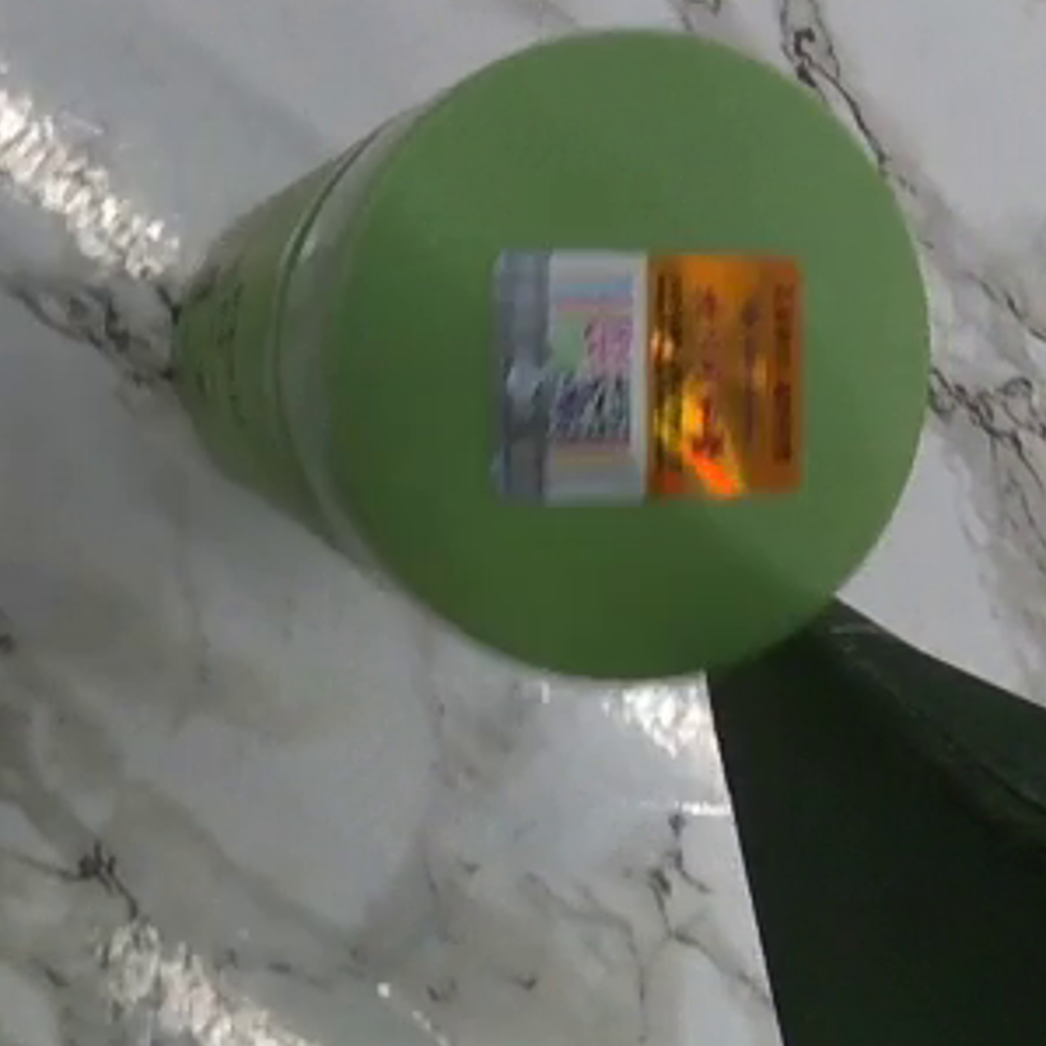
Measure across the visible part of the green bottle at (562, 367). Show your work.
Real span ≈ 4.8 cm
Edge pixels: (412, 593), (761, 69)
Apparent span = √((761 - 412)² + (593 - 69)²) = 630 px
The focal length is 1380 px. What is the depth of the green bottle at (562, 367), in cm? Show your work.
Depth = focal length × real span / apparent span = 1380 × 4.8 / 630 = 10.5 cm
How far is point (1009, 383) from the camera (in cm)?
23.4
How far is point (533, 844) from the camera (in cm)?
21.6
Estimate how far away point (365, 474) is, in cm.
9.9
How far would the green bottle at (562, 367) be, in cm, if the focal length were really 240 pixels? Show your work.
Depth = focal length × real span / apparent span = 240 × 4.8 / 630 = 1.8 cm
